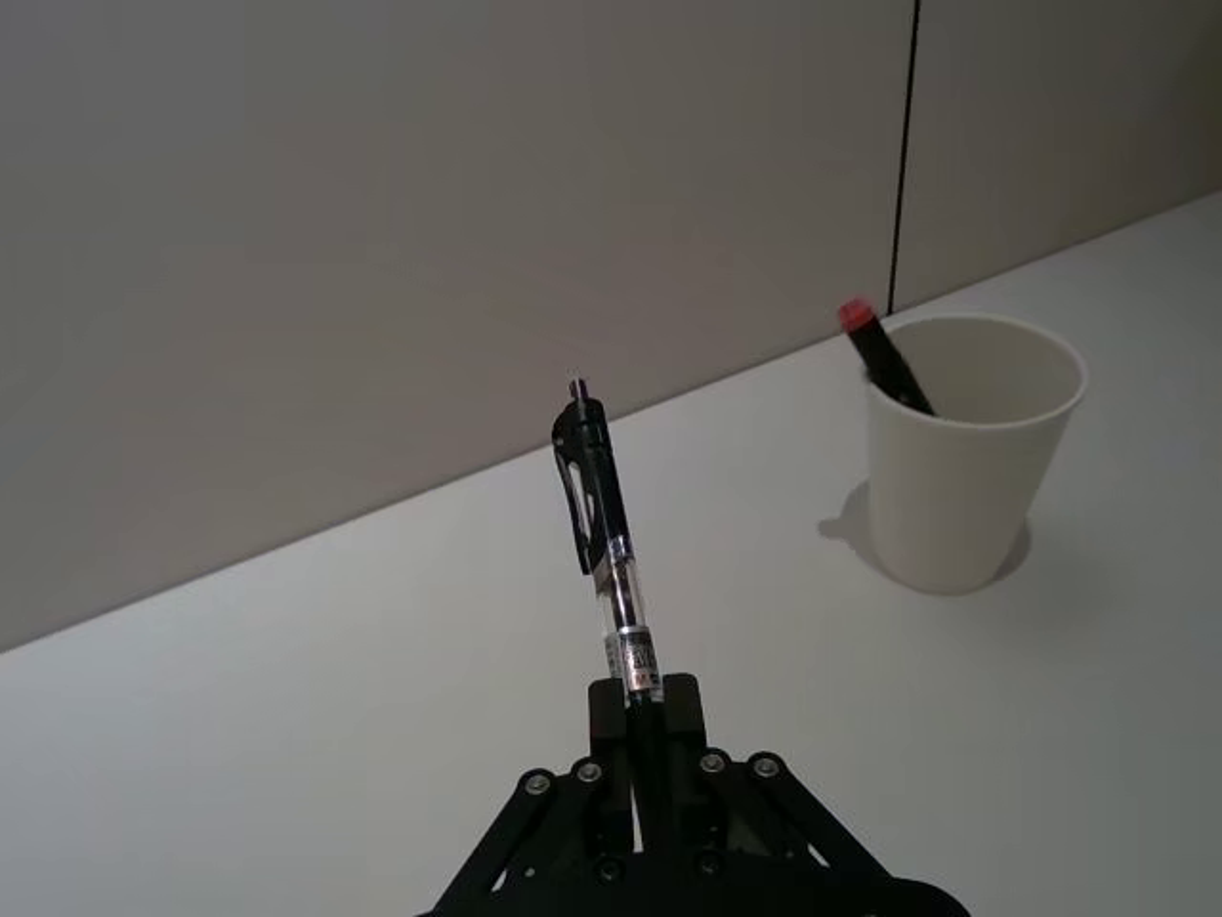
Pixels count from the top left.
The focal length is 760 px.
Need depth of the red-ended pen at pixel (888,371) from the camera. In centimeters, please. 30.6 cm
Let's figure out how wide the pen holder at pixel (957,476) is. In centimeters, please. 7.8 cm
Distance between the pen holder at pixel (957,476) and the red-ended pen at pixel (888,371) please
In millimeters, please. 51 mm
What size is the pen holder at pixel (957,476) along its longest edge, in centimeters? 12.8 cm
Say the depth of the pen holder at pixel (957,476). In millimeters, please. 305 mm
